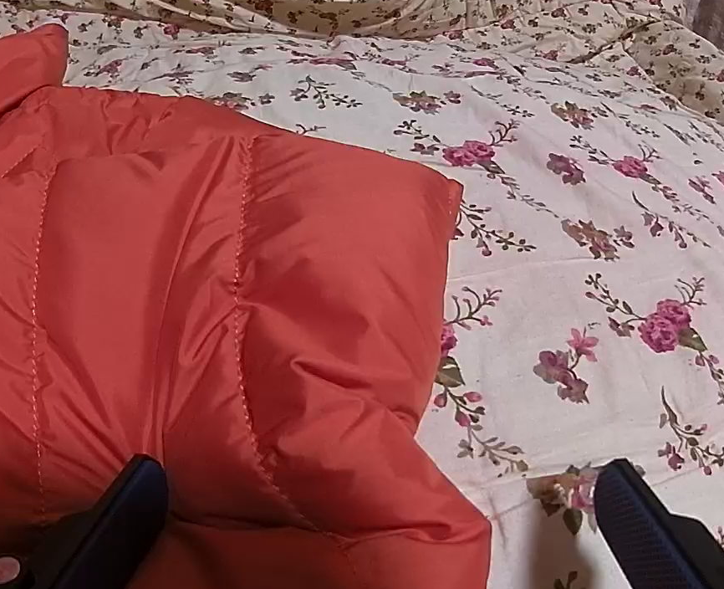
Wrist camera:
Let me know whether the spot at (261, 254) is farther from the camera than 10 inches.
no
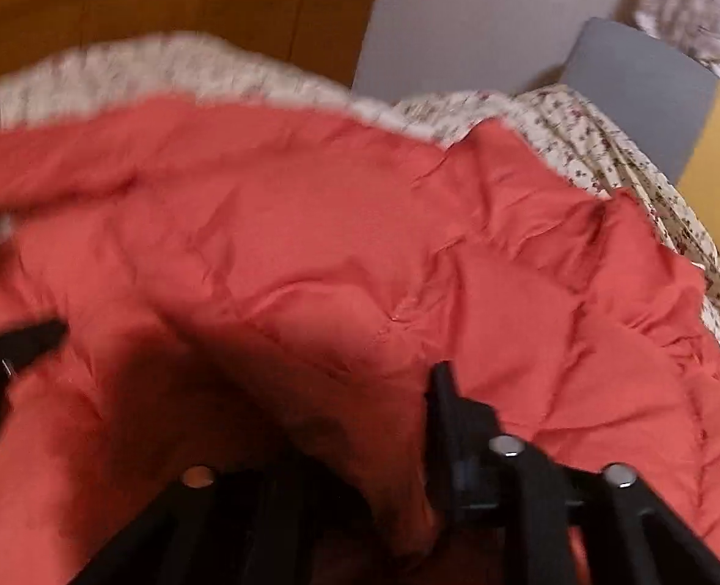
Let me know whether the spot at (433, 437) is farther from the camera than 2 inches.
yes
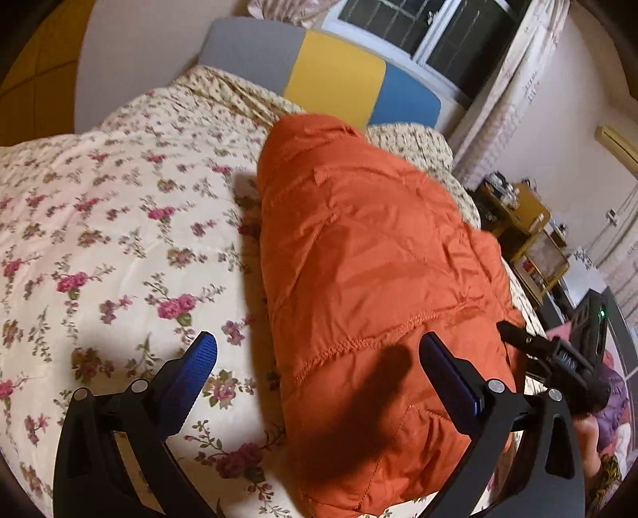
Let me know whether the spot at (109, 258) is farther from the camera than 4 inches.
yes
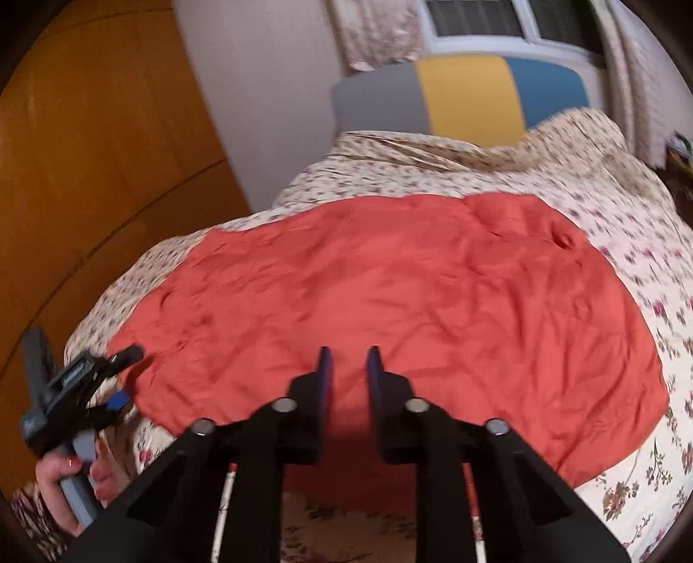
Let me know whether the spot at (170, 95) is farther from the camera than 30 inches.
yes
